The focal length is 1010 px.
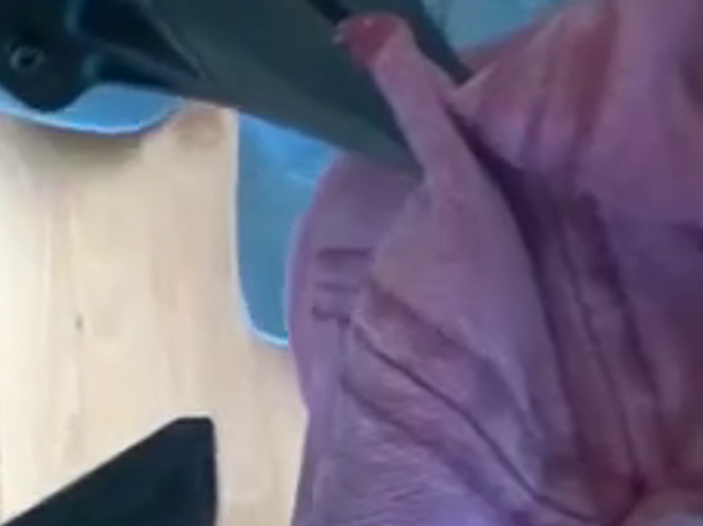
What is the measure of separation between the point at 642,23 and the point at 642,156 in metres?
0.01

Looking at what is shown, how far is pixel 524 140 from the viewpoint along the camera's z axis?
117 millimetres

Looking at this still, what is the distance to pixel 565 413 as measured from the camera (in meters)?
0.12

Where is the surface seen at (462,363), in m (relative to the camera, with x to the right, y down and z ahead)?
(0.013, 0.011, 0.113)

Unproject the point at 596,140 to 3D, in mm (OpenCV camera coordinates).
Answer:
(28, -14, 114)

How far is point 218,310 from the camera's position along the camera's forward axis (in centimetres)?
49.8

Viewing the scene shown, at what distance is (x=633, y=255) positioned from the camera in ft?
0.39

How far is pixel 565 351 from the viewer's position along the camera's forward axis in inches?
4.64

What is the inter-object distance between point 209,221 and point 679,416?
42.3cm

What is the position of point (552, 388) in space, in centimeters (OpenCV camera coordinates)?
(2.4, 1.5, 11.7)

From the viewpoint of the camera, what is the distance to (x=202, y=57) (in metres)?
0.14

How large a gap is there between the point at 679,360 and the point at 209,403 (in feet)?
1.24

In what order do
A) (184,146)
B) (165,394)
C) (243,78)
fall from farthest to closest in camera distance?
(184,146) > (165,394) > (243,78)

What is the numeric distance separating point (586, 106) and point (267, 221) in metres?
0.36

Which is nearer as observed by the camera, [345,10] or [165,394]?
[345,10]

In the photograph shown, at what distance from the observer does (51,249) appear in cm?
55.1

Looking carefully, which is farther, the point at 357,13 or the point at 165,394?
the point at 165,394

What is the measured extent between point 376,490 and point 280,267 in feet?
1.15

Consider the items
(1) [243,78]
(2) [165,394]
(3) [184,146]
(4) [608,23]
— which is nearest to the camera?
(4) [608,23]

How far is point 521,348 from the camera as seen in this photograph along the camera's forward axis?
11.5cm

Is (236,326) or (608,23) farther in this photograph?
(236,326)

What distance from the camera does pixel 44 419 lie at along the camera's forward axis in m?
0.50
